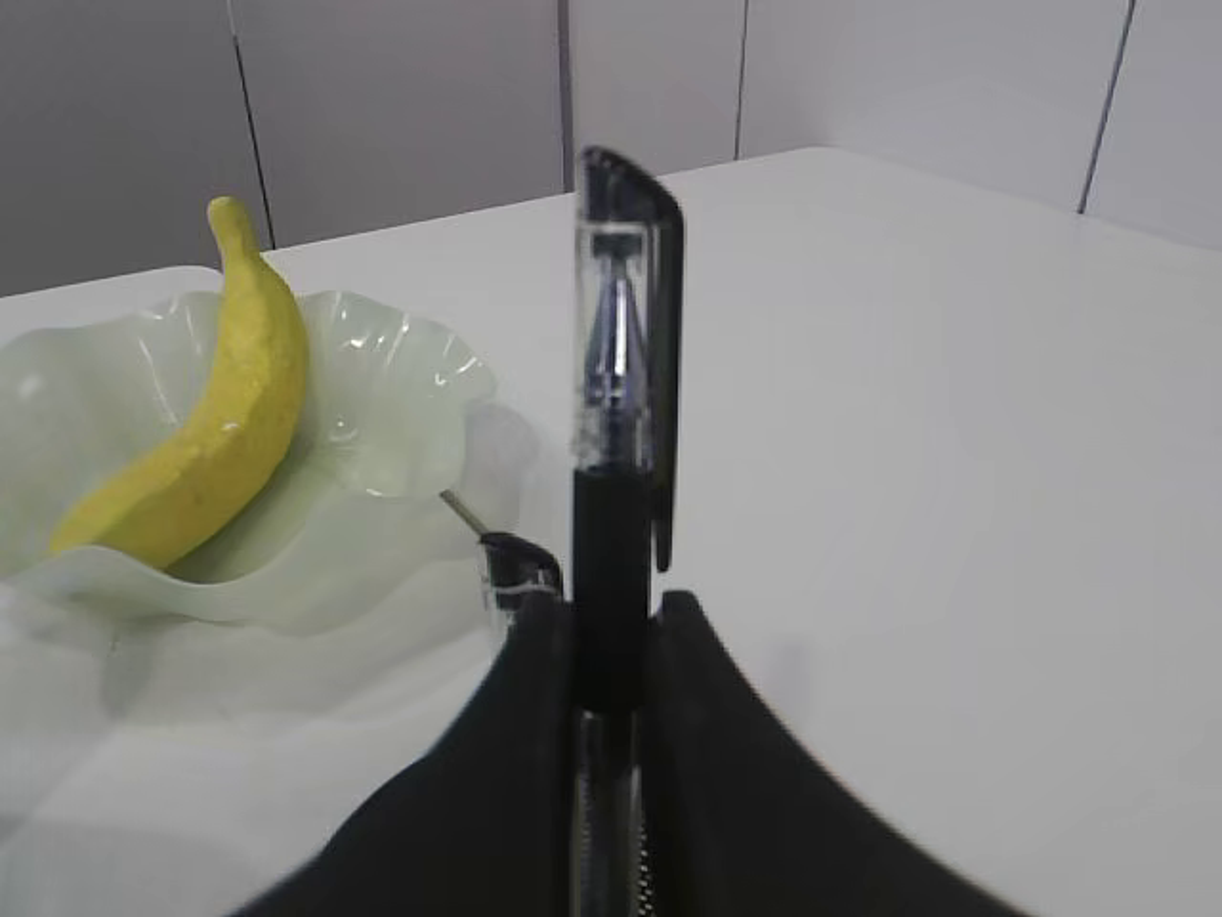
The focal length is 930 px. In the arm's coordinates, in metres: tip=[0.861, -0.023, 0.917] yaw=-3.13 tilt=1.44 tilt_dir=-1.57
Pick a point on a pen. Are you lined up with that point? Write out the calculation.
Pen: at (619, 411)
Where the gripper would land if lowered straight down: (605, 619)
Error right in the picture ≈ 0.000 m
Error up in the picture ≈ 0.002 m
Picture right, in the arm's axes = (cos(yaw), sin(yaw)) = (cos(-3.13), sin(-3.13)) = (-1.000, -0.012)
Picture up, in the arm's axes = (-sin(yaw), cos(yaw)) = (0.012, -1.000)
Move = error right × picture right + error up × picture up = 0.000 × (-1.000, -0.012) + 0.002 × (0.012, -1.000) = (0.000, -0.002) m
Target = tip + move = (0.861, -0.023) + (0.000, -0.002) = (0.861, -0.025) m
Length of the move = √(0.000² + (-0.002)²) = 0.002 m
Lined up (within 0.02 m)? 0.002 < 0.02, so yes
